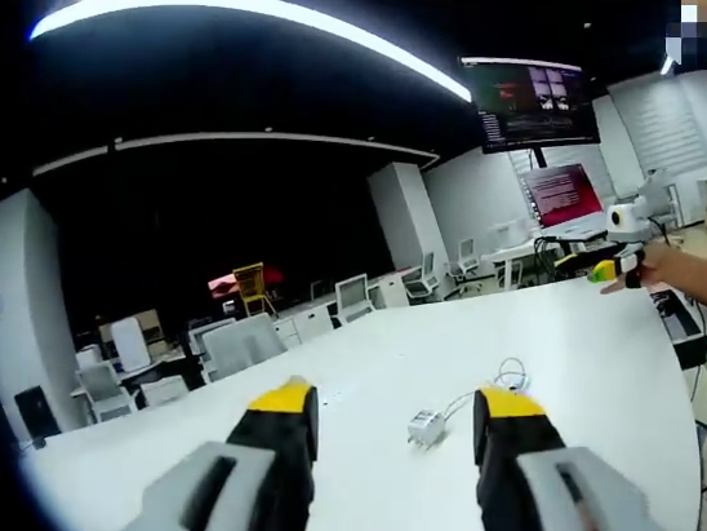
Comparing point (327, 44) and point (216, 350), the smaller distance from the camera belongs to point (216, 350).
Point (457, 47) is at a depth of 6 ft.
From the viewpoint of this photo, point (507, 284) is 7 ft away.
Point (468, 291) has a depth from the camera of 13 ft.
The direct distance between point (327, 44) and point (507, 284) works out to 9 ft.
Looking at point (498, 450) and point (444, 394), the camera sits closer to point (498, 450).
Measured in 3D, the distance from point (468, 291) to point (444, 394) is 13 ft.
